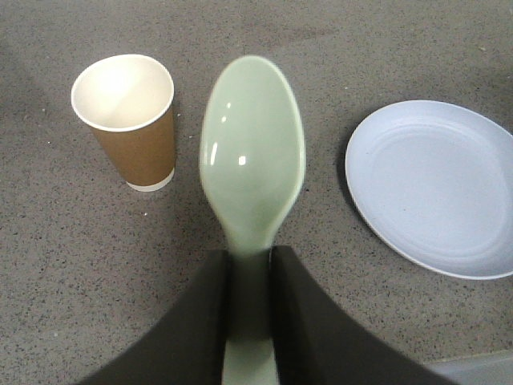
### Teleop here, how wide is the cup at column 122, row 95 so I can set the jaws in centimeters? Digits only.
7.9

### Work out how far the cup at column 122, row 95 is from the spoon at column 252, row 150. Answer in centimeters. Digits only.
30.4

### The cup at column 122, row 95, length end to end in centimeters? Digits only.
12.4

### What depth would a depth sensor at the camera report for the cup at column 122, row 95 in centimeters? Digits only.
39.3

